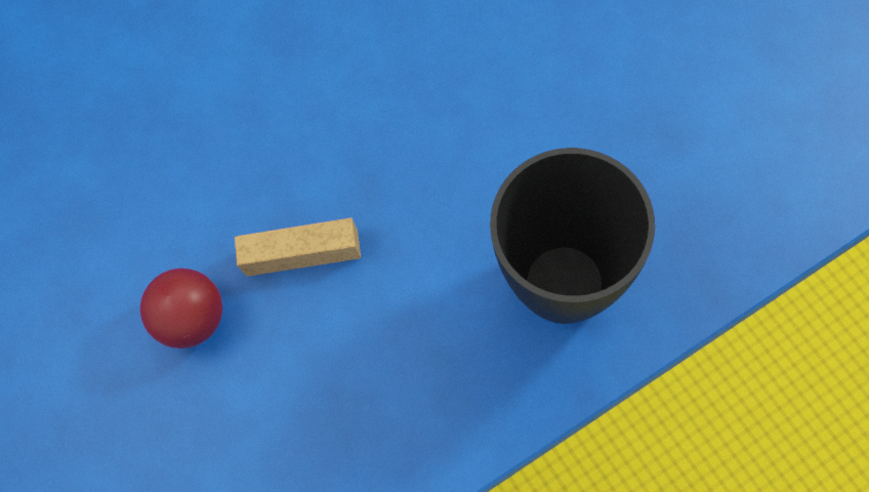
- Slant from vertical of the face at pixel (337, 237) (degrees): 90
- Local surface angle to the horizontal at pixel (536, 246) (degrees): 77
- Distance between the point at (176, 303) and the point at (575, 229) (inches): 11
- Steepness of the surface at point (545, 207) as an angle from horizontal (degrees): 81
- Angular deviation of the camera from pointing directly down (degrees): 19
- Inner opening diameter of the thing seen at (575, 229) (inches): 4
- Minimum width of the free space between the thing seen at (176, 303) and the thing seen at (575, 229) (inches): 8
